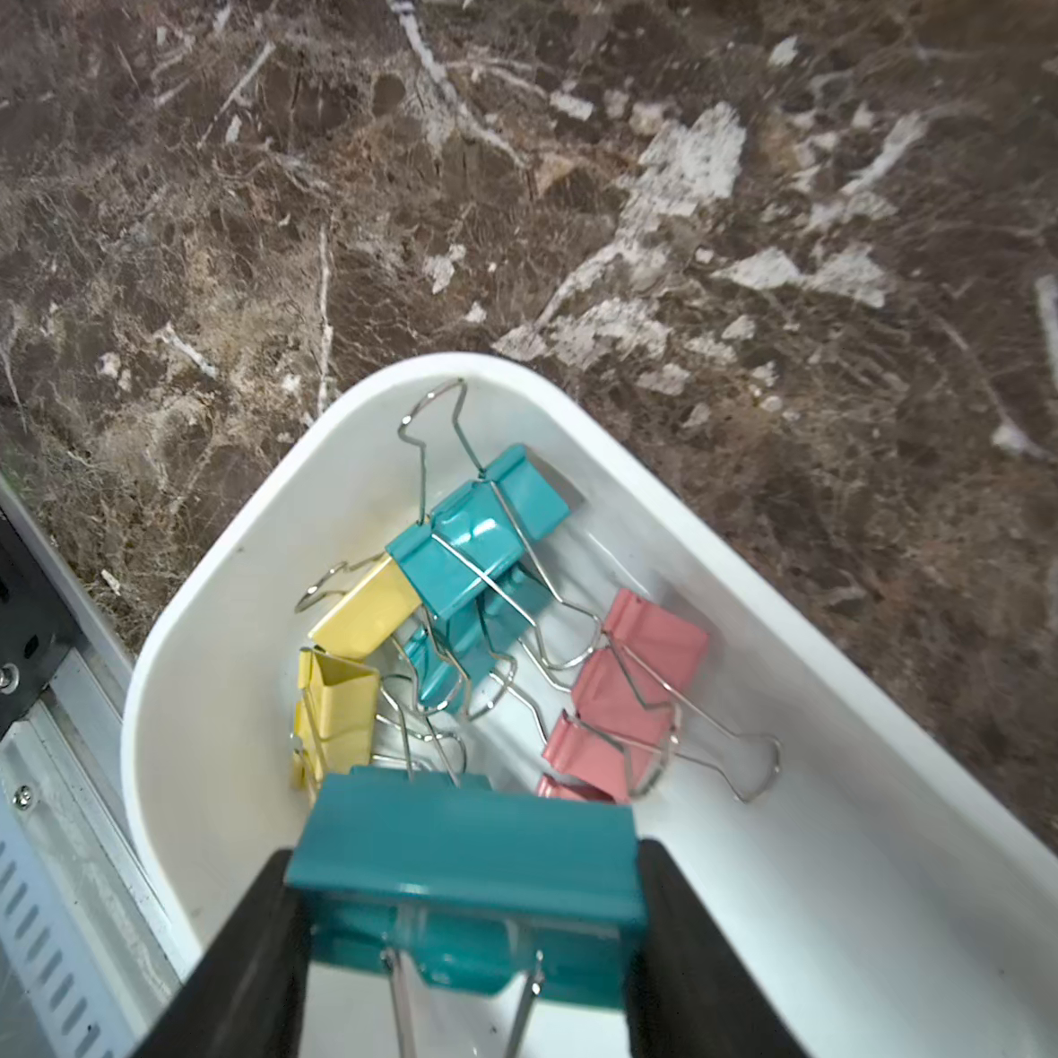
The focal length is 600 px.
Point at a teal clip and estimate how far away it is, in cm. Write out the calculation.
Position in the image: (468, 876)
Opposite edges: (296, 849), (646, 920)
Span in pixels = √((646 - 296)² + (920 - 849)²) = 357 px
Physical span ≈ 4.2 cm
Distance = focal length · physical span / span in pixels = 600 · 4.2 / 357 = 7.1 cm
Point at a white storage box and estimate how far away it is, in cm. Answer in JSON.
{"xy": [928, 947], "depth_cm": 15.2}
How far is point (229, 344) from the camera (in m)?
0.266
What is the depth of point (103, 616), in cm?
27.4
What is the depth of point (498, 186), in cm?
22.6
